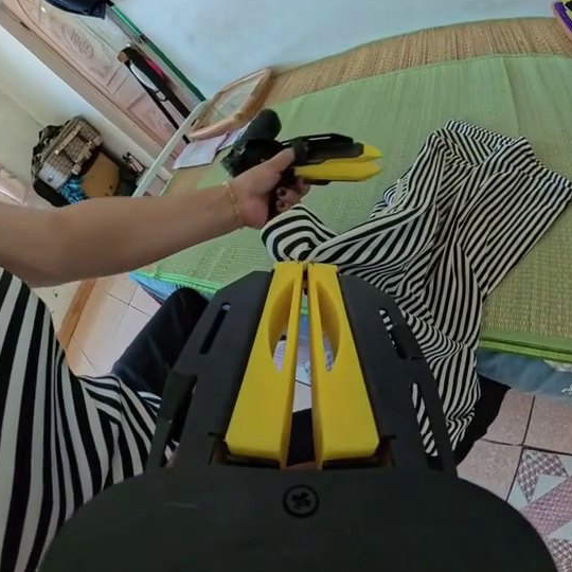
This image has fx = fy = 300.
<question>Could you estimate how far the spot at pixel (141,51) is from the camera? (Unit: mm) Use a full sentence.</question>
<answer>The estimated depth of the spot at pixel (141,51) from the camera is 1103 mm.</answer>
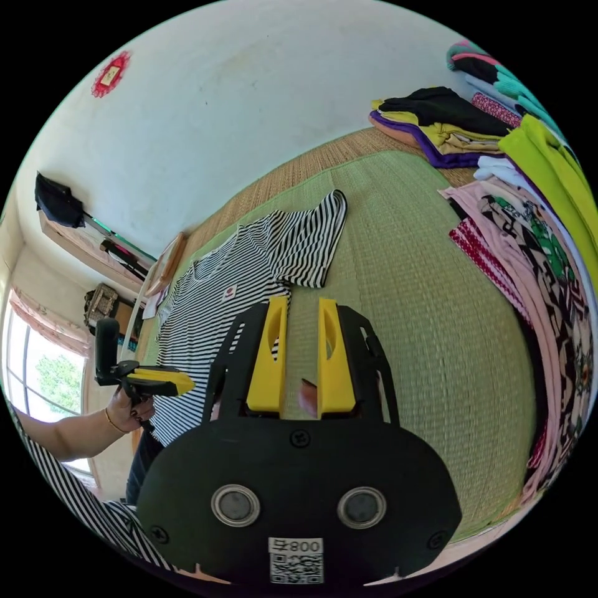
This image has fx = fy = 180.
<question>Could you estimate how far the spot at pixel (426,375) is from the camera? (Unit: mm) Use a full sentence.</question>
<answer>The estimated depth of the spot at pixel (426,375) from the camera is 137 mm.</answer>
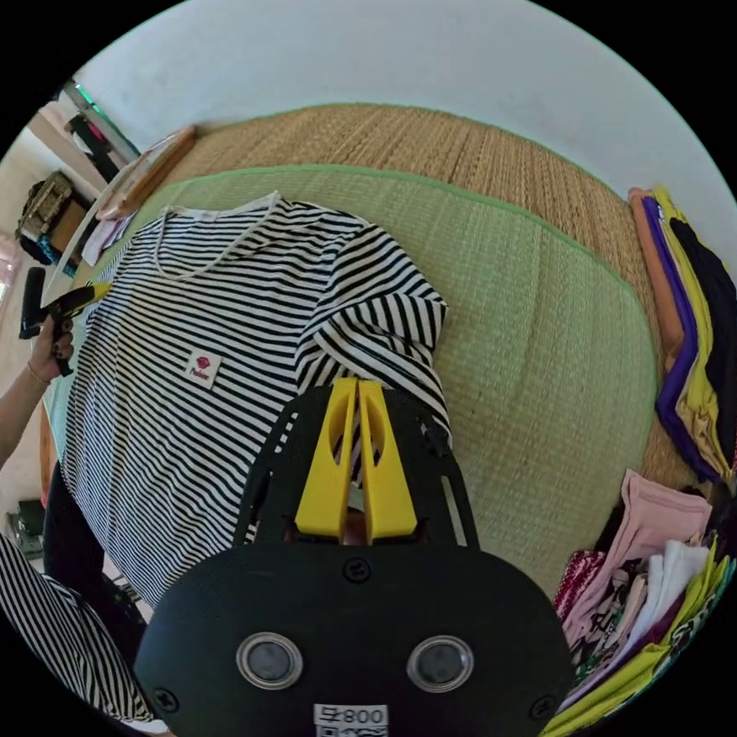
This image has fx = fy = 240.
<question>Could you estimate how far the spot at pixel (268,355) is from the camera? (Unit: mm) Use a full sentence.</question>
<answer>The estimated depth of the spot at pixel (268,355) from the camera is 202 mm.</answer>
